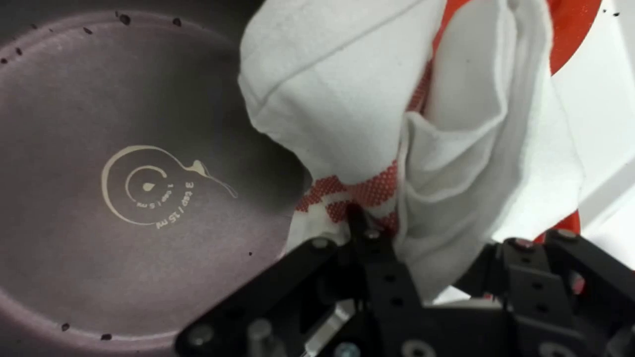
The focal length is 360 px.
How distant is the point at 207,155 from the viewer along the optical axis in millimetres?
267

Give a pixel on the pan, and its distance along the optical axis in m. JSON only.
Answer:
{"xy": [99, 267], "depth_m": 0.257}

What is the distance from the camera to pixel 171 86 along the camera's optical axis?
25.0 cm

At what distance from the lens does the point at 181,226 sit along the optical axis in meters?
0.271

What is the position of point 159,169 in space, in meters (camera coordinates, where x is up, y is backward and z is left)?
(0.007, -0.259, 0.113)

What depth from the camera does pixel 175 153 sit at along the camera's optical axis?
0.260 meters

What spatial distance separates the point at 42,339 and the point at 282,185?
0.641ft

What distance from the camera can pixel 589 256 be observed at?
11.2 centimetres

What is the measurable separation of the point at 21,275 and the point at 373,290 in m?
0.263

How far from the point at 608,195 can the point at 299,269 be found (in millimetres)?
453

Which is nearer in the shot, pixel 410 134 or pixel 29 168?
pixel 410 134

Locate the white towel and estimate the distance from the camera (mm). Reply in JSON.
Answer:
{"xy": [332, 109], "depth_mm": 125}

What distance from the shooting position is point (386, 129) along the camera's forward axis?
12.9 centimetres

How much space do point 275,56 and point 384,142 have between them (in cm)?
4.8

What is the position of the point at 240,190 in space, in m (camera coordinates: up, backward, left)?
(-0.008, -0.280, 0.060)

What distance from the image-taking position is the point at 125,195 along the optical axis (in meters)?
0.254

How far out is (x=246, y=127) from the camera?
27.2 centimetres

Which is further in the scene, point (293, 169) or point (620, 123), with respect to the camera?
point (620, 123)

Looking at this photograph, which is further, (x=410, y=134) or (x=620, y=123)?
(x=620, y=123)
